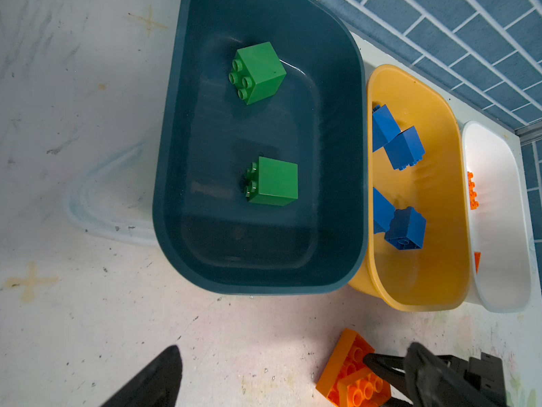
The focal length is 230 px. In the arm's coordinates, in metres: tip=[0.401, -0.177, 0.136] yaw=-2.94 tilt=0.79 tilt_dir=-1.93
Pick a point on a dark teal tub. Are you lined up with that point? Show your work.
Dark teal tub: pixel (240, 247)
Where the gripper would land, going straight down: (223, 306)
Gap right in the image ≈ 0.013 m
Gap up in the image ≈ 0.047 m
Image right, in the arm's axes = (cos(yaw), sin(yaw)) = (cos(-2.94), sin(-2.94)) = (-0.980, -0.200)
Image up, in the arm's axes = (-sin(yaw), cos(yaw)) = (0.200, -0.980)
Move = gap right × image right + gap up × image up = 0.013 × (-0.980, -0.200) + 0.047 × (0.200, -0.980) = (-0.003, -0.049) m
Target = tip + move = (0.401, -0.177) + (-0.003, -0.049) = (0.398, -0.226) m
Distance to move = √((-0.003)² + (-0.049)²) = 0.049 m
Lined up (within 0.02 m)? 0.049 ≥ 0.02, so no
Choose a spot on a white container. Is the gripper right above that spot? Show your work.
White container: pixel (499, 285)
Where the gripper would land, going straight down: (223, 306)
Gap right in the image ≈ 0.391 m
Gap up in the image ≈ 0.002 m
Image right, in the arm's axes = (cos(yaw), sin(yaw)) = (cos(-2.94), sin(-2.94)) = (-0.980, -0.200)
Image up, in the arm's axes = (-sin(yaw), cos(yaw)) = (0.200, -0.980)
Move = gap right × image right + gap up × image up = 0.391 × (-0.980, -0.200) + 0.002 × (0.200, -0.980) = (-0.383, -0.080) m
Target = tip + move = (0.401, -0.177) + (-0.383, -0.080) = (0.018, -0.257) m
Distance to move = √((-0.383)² + (-0.080)²) = 0.391 m
Lined up (within 0.02 m)? 0.391 ≥ 0.02, so no
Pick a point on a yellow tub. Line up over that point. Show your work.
Yellow tub: pixel (420, 280)
Where the gripper would land, going straight down: (223, 306)
Gap right in the image ≈ 0.248 m
Gap up in the image ≈ 0.013 m
Image right, in the arm's axes = (cos(yaw), sin(yaw)) = (cos(-2.94), sin(-2.94)) = (-0.980, -0.200)
Image up, in the arm's axes = (-sin(yaw), cos(yaw)) = (0.200, -0.980)
Move = gap right × image right + gap up × image up = 0.248 × (-0.980, -0.200) + 0.013 × (0.200, -0.980) = (-0.240, -0.062) m
Target = tip + move = (0.401, -0.177) + (-0.240, -0.062) = (0.161, -0.239) m
Distance to move = √((-0.240)² + (-0.062)²) = 0.248 m
Already lined up (within 0.02 m)? 0.248 ≥ 0.02, so no
